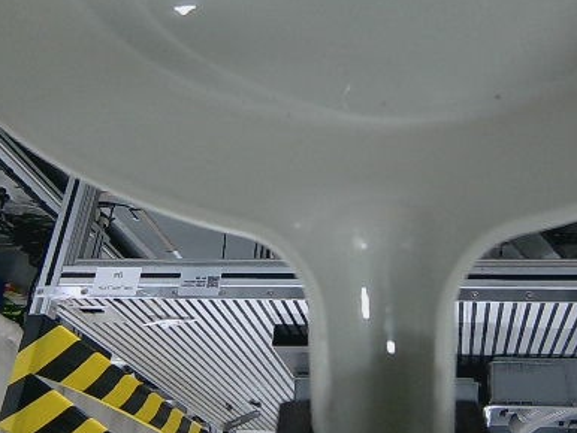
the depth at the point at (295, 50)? About 20.3 cm.
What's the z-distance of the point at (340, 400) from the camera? About 14.4 cm.
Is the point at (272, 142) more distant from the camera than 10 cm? Yes.
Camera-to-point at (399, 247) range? About 15.6 cm.
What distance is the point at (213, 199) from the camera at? About 16.1 cm.
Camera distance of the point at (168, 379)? About 154.4 cm.
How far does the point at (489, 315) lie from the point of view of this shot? About 104.7 cm.
